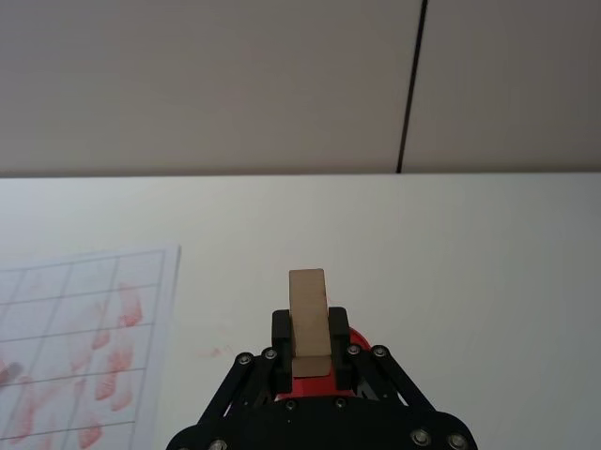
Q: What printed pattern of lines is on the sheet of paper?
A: A grid
Q: Pixel 133,191 vs pixel 458,243: is the first one nearer the camera? Reply YES or NO.
A: NO.
Q: What is the depth separation between the point at 308,313 and pixel 468,87, the farther of the two? Give it in cm. Round it.
A: ~11 cm.
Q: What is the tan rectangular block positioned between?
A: The black gripper's fingers
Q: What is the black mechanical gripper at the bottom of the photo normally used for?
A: It is used for grasping and holding objects.
Q: Which one is deeper in the image, pixel 339,95 or pixel 442,322?
A: Pixel 339,95.
